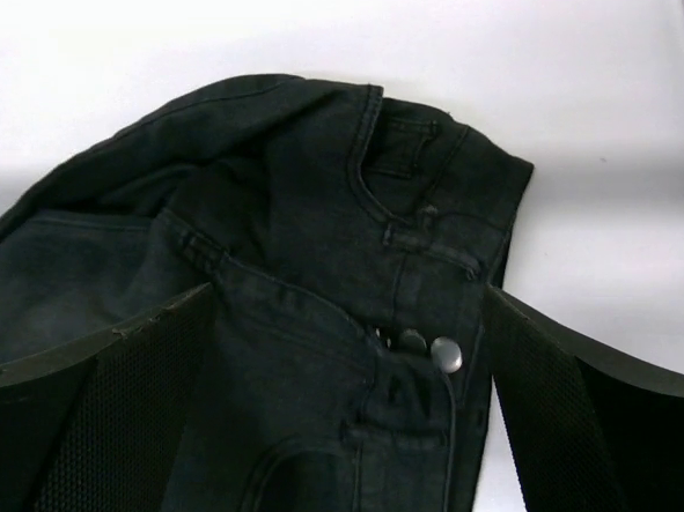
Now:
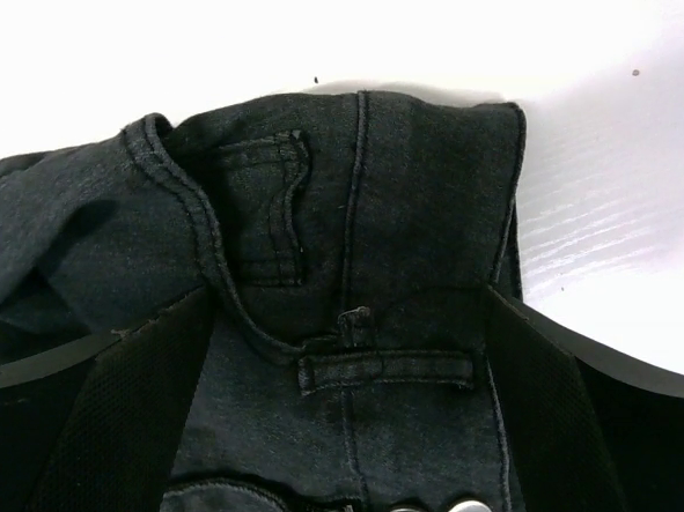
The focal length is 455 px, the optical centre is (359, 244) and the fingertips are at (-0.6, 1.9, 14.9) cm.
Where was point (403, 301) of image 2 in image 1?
[455, 215]
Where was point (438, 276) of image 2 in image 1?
[478, 213]
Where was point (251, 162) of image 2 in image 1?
[404, 130]
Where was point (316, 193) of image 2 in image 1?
[436, 145]
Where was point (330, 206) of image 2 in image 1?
[438, 154]
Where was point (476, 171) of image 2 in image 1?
[508, 175]
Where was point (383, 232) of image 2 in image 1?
[458, 179]
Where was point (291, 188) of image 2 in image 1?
[424, 139]
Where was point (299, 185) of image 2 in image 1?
[429, 139]
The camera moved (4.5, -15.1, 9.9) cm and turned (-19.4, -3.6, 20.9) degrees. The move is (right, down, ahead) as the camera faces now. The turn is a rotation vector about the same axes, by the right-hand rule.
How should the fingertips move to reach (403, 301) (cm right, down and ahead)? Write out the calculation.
Same point in image 1: (455, 215)
Lens distortion: small
With the camera's turn undone = (455, 215) rotated by (19.4, 3.6, -20.9) degrees = (447, 9)
Parallax in y = 9 − 301 = -292 px
Pixels from centre = 9 − 244 = -235 px
Depth = (focal length × move down − pixels from centre × move ahead) ÷ parallax = (455 × (-15.1) − (-235) × 9.9) ÷ (-292) = (-6870.5 − (-2326.5)) ÷ (-292) = -4544 ÷ (-292) = 15.6 cm
Right of the camera = (x − centre x) × depth ÷ focal length = (403 − 359) × 15.6 ÷ 455 = 1.5 cm
Down from the camera = (y − centre y) × depth ÷ focal length = (301 − 244) × 15.6 ÷ 455 = 2.0 cm
From the fingertips = (right, down, depth) − fingertips = (1.5, 2.0, 15.6) − (-0.6, 1.9, 14.9) = (2.1, 0.1, 0.7) cm
Would the fingertips close on that exact spot? maybe
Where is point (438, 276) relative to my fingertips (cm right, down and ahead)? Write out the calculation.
Same point in image 1: (478, 213)
Lens distortion: small
With the camera's turn undone = (478, 213) rotated by (19.4, 3.6, -20.9) degrees = (471, -4)
Parallax in y = -4 − 276 = -280 px
Pixels from centre = -4 − 244 = -248 px
Depth = (focal length × move down − pixels from centre × move ahead) ÷ parallax = (455 × (-15.1) − (-248) × 9.9) ÷ (-280) = (-6870.5 − (-2455.2)) ÷ (-280) = -4415.3 ÷ (-280) = 15.8 cm
Right of the camera = (x − centre x) × depth ÷ focal length = (438 − 359) × 15.8 ÷ 455 = 2.7 cm
Down from the camera = (y − centre y) × depth ÷ focal length = (276 − 244) × 15.8 ÷ 455 = 1.1 cm
From the fingertips = (right, down, depth) − fingertips = (2.7, 1.1, 15.8) − (-0.6, 1.9, 14.9) = (3.3, -0.8, 0.9) cm
Would the fingertips close on that exact spot? maybe
